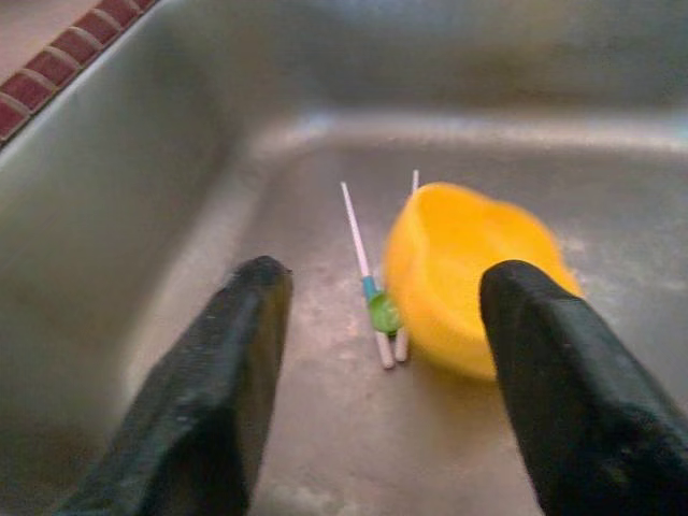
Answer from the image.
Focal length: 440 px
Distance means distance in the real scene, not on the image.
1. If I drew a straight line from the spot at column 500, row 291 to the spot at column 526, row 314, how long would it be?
14mm or so.
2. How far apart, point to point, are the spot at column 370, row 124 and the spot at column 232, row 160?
Somewhere around 111mm.
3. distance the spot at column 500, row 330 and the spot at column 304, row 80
Just about 282mm.
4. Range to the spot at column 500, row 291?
I'd estimate 90mm.
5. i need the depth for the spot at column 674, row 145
The camera is 278mm from the spot at column 674, row 145.
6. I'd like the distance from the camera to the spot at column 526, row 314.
Depth: 77mm.
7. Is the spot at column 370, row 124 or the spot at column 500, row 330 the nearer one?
The spot at column 500, row 330 sits closer.
